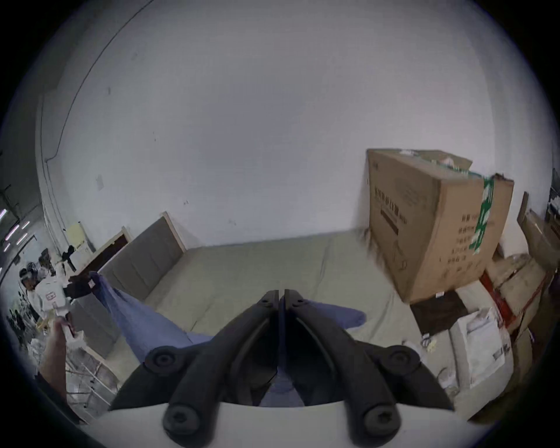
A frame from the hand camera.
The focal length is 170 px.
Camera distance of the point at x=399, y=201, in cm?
53.5 centimeters
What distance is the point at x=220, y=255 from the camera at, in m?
1.112 meters
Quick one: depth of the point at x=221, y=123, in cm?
80.9 centimeters
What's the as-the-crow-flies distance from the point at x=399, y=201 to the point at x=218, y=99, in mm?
1053 millimeters
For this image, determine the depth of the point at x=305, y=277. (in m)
0.771 meters
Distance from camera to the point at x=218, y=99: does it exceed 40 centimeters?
yes
